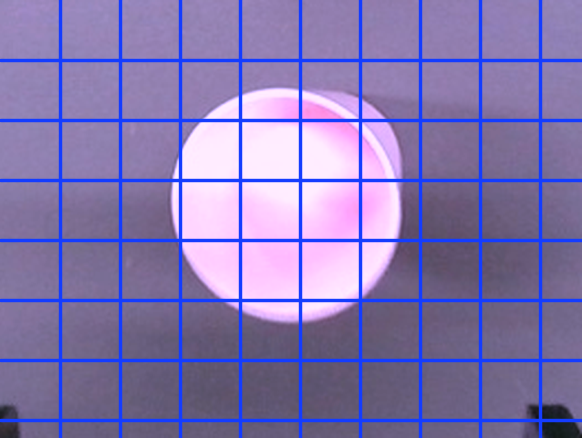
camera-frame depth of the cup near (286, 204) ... 13.6 in
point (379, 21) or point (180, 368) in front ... point (379, 21)
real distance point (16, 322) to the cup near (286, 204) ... 6.2 in
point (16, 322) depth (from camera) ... 16.4 in
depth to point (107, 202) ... 15.3 in
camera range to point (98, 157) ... 15.2 in
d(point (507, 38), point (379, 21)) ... 2.0 in
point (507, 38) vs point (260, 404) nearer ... point (507, 38)
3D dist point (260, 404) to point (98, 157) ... 5.2 in
